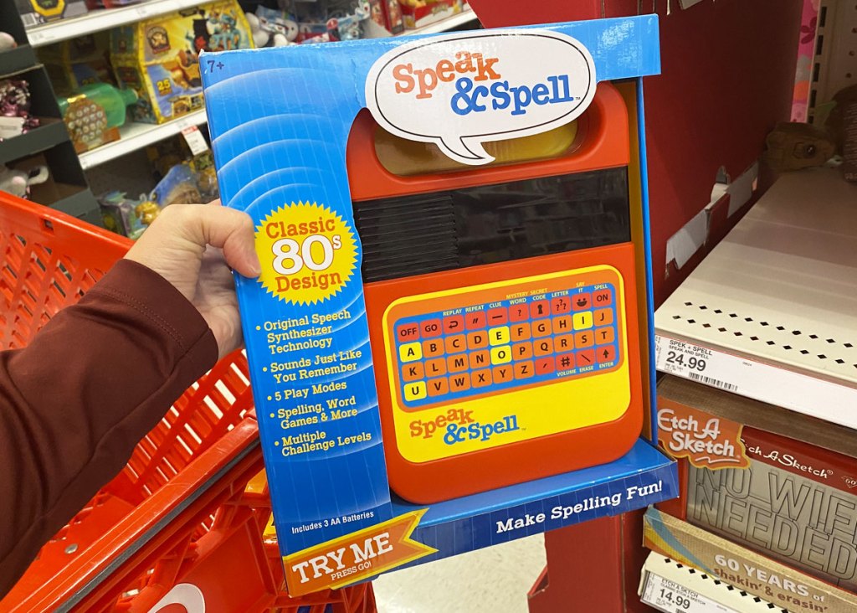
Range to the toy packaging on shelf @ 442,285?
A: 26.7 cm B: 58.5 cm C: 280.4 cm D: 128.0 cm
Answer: B: 58.5 cm
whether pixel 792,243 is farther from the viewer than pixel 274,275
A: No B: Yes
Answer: B: Yes
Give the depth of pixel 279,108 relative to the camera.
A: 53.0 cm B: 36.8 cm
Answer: A: 53.0 cm
